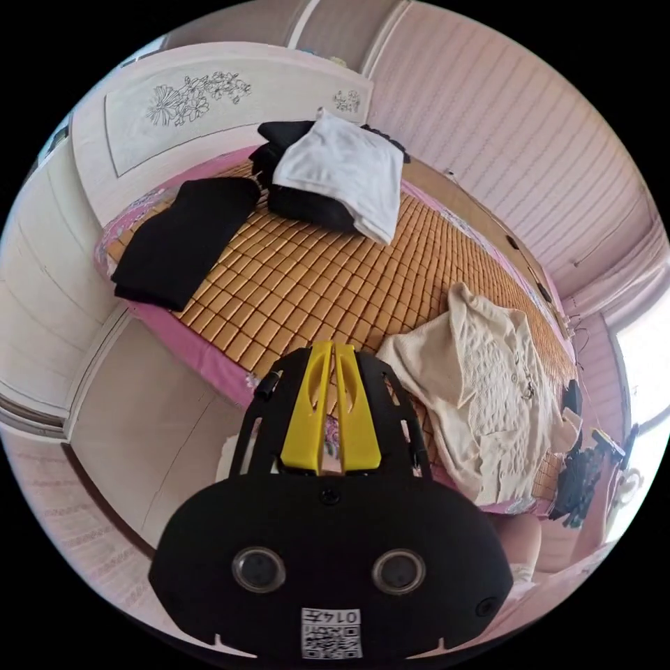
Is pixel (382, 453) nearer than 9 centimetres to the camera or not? yes
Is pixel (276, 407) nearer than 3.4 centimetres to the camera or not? no
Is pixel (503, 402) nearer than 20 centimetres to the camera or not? no
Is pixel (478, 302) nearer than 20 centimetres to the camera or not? no
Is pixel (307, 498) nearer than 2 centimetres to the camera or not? no
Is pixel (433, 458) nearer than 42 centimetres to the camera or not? yes
